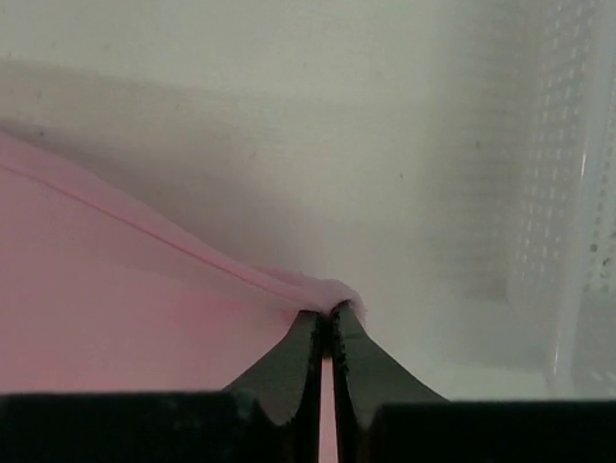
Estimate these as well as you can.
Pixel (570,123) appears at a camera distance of 244 mm.
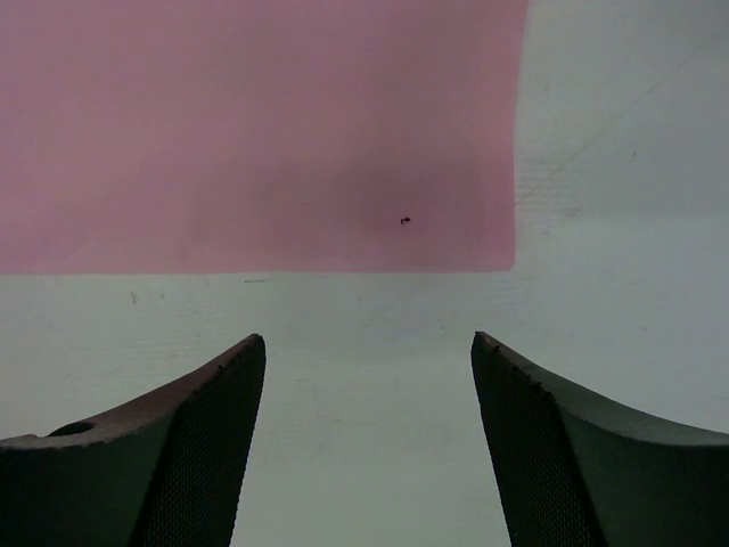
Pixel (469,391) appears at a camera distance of 244 mm.
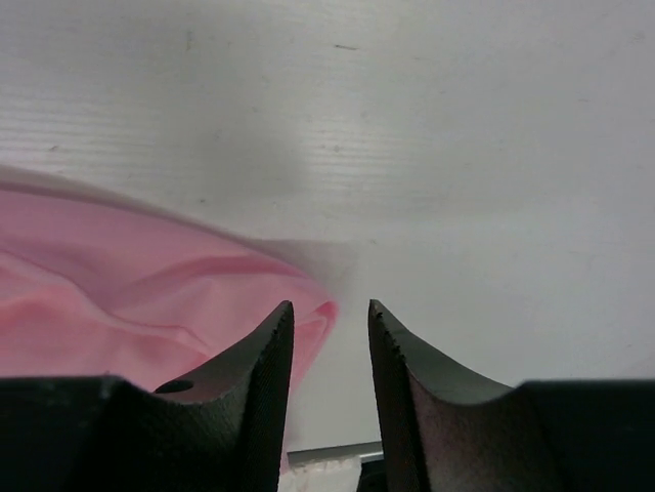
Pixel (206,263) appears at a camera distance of 204 mm.
